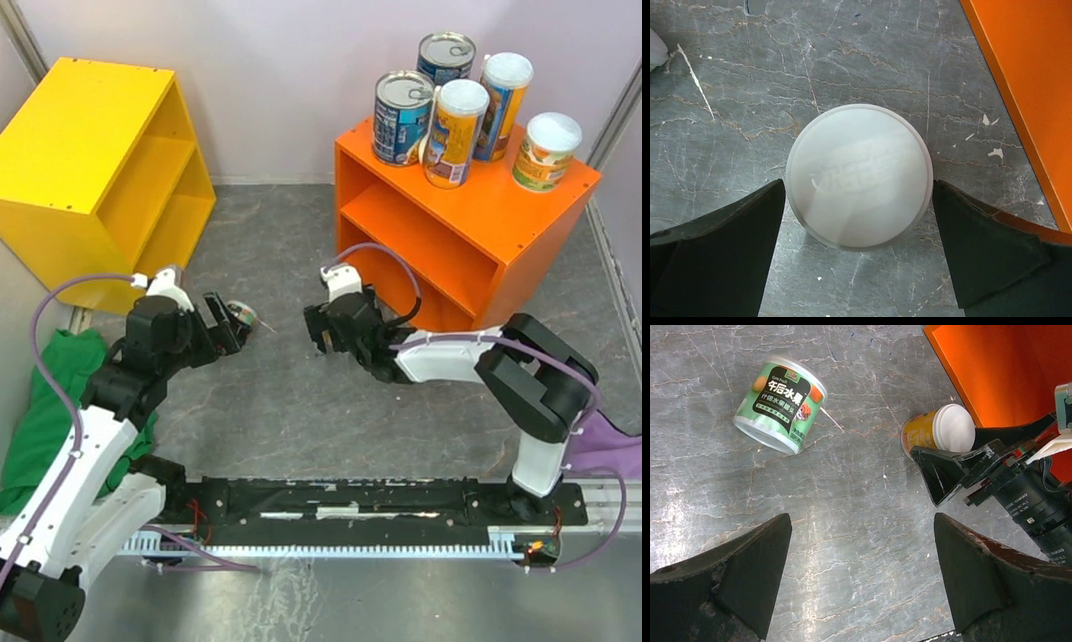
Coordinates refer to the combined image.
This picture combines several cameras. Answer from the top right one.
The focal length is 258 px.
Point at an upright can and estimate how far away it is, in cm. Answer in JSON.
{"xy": [859, 175], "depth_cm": 11.3}
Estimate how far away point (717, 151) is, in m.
0.19
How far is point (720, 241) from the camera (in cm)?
8.2
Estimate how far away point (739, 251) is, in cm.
9.5
